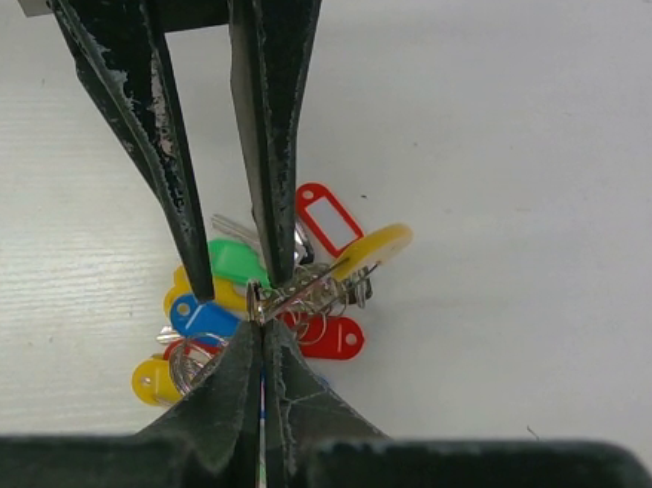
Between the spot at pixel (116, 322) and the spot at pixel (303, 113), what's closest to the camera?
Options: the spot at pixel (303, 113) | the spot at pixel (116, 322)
the spot at pixel (116, 322)
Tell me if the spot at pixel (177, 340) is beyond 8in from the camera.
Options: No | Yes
Yes
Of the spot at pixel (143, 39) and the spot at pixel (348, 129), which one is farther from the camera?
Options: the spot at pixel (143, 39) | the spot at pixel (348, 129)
the spot at pixel (348, 129)
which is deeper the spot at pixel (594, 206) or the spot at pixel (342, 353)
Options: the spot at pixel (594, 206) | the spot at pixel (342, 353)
the spot at pixel (594, 206)
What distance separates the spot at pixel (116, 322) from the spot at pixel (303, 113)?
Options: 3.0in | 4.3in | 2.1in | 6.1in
6.1in
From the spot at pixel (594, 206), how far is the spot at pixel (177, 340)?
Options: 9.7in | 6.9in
9.7in
